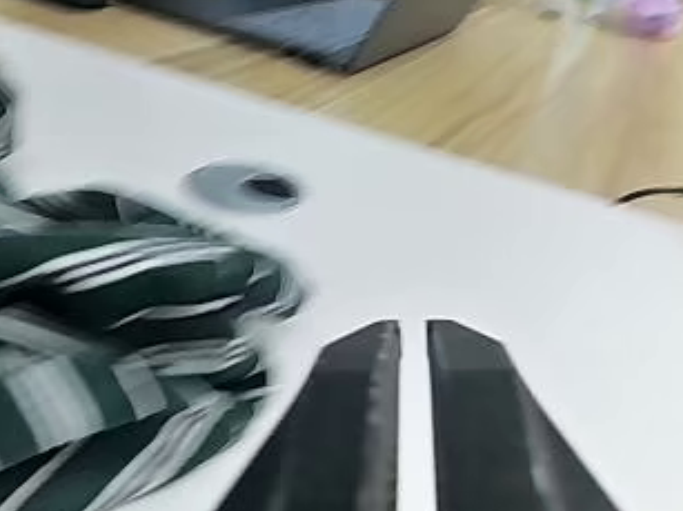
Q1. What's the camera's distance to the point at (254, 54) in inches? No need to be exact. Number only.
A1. 24

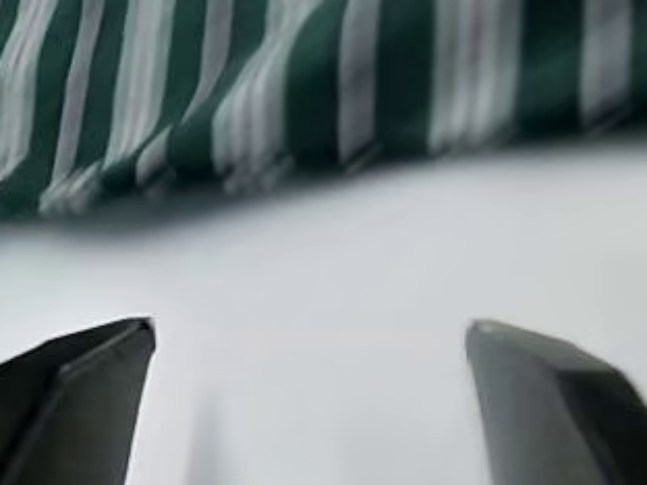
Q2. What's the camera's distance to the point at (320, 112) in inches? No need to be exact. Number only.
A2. 5

